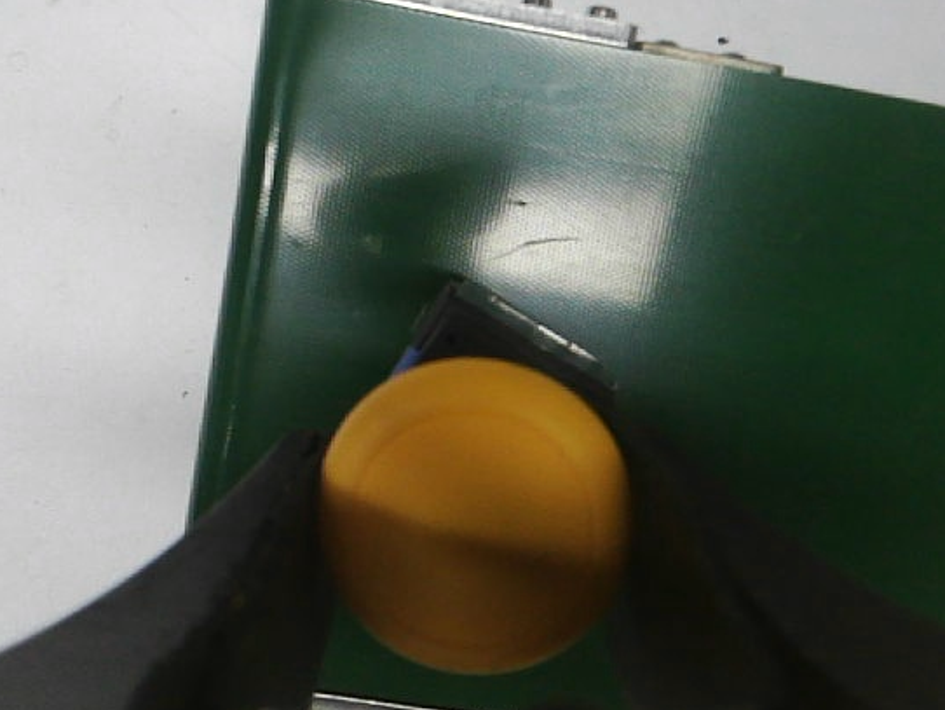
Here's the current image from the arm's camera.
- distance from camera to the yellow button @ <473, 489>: 11 centimetres
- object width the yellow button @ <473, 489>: 4 centimetres
